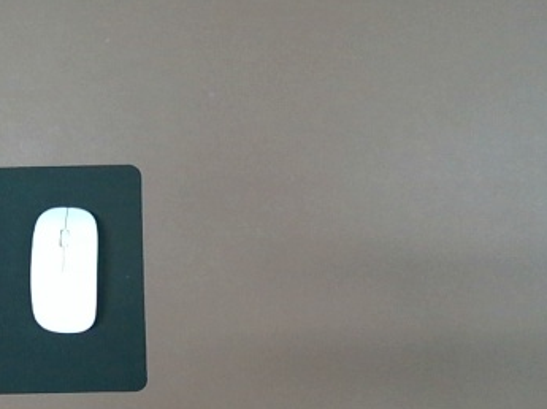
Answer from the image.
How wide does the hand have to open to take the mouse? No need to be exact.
6 centimeters

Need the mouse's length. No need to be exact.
11 centimeters

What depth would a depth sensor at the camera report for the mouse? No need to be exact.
54 centimeters

